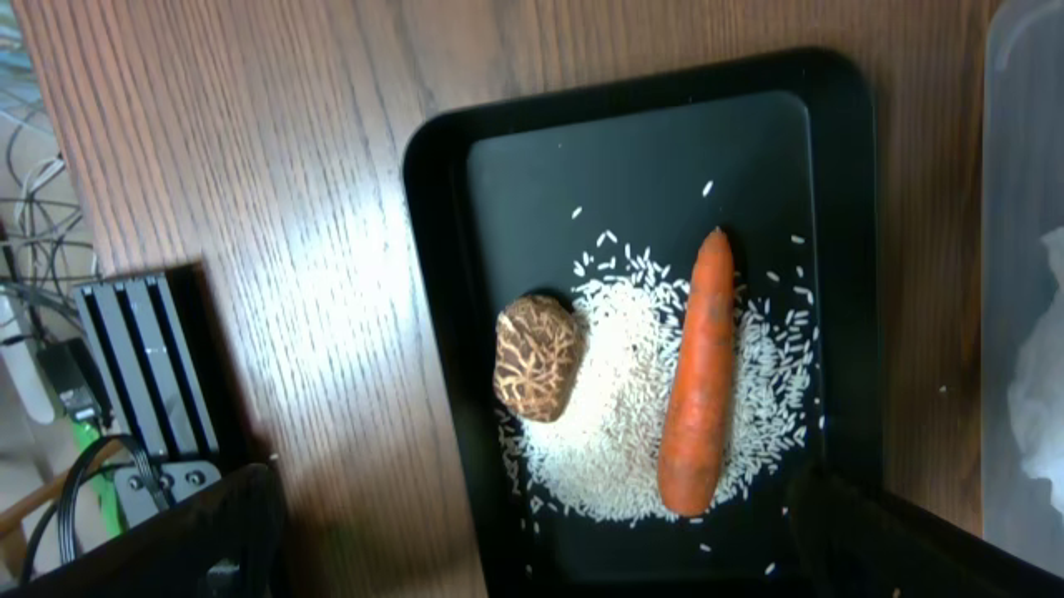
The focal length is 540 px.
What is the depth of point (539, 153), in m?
0.254
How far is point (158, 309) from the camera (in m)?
0.286
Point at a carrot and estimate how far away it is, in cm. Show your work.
Location: (695, 421)
Opposite edges: (682, 513), (724, 236)
Span in pixels = sqrt((724 - 682)^2 + (513 - 236)^2) = 280 px
True span ≈ 13.3 cm
Depth = focal length * true span / span in pixels = 540 * 13.3 / 280 = 25.6 cm
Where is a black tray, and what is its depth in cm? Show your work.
Location: (758, 123)
Opposite edges: (446, 382), (875, 307)
Span in pixels = sqrt((875 - 446)^2 + (382 - 307)^2) = 436 px
True span ≈ 18.8 cm
Depth = focal length * true span / span in pixels = 540 * 18.8 / 436 = 23.3 cm
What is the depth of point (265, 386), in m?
0.311
